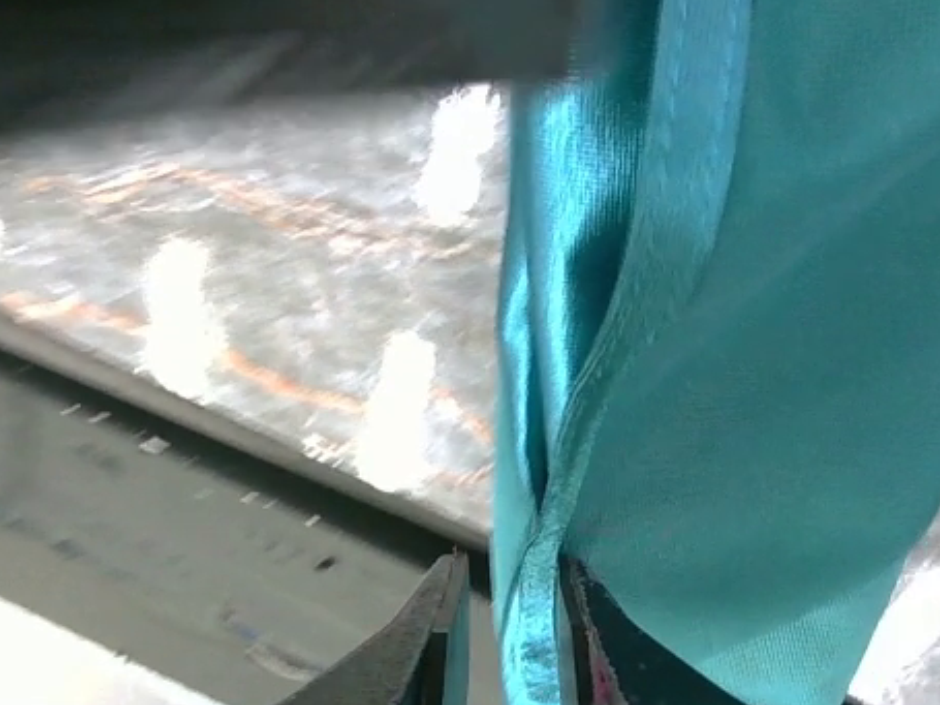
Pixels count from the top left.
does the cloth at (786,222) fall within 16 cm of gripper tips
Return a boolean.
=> true
